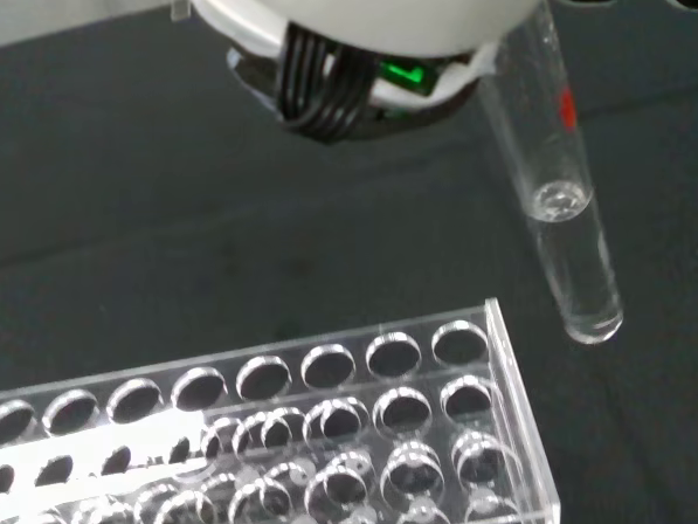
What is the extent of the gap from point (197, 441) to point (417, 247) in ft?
0.516

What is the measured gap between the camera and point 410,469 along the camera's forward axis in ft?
0.962

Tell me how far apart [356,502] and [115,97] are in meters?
0.413

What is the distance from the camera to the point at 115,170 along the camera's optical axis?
0.501m

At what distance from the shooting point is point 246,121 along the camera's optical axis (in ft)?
1.703

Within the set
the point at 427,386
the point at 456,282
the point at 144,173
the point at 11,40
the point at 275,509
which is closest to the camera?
the point at 275,509

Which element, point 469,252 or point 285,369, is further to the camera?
point 469,252

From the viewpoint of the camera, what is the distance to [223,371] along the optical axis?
13.45 inches

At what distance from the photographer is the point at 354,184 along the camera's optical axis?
44.6 cm

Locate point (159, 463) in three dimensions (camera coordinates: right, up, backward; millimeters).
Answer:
(-82, -88, -314)

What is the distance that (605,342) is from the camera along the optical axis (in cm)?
33.1

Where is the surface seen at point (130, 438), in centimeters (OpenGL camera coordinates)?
(-9.8, -7.9, -32.5)

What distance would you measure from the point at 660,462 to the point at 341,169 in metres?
0.257

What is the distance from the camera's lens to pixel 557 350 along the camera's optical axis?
0.332 meters

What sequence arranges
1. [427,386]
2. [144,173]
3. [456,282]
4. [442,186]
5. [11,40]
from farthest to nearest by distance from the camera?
[11,40], [144,173], [442,186], [456,282], [427,386]

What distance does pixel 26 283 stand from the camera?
0.430 metres

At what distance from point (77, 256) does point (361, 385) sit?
21.2 cm

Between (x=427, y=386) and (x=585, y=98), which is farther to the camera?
(x=585, y=98)

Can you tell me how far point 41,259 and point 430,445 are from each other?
27.6cm

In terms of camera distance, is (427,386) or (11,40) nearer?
(427,386)

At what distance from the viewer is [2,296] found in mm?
425

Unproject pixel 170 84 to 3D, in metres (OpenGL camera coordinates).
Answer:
(-0.143, 0.142, -0.575)

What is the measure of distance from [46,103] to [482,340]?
0.428 meters
